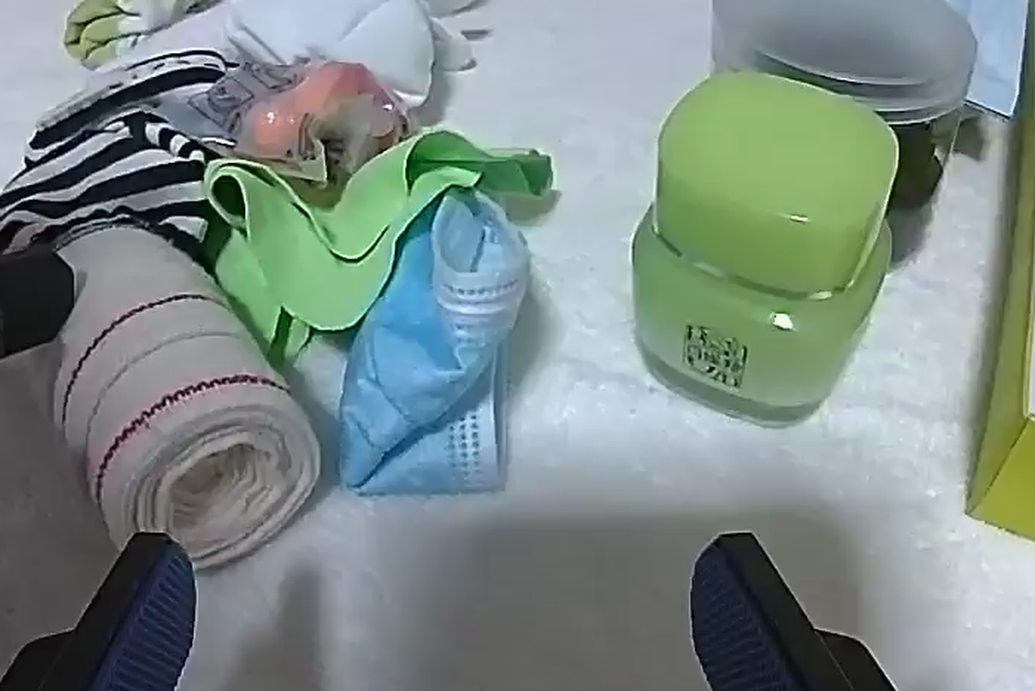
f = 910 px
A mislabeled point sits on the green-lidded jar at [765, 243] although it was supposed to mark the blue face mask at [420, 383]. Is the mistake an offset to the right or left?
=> Right.
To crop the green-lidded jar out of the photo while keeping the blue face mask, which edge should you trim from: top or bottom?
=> Top.
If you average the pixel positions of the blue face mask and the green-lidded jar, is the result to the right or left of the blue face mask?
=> Right.
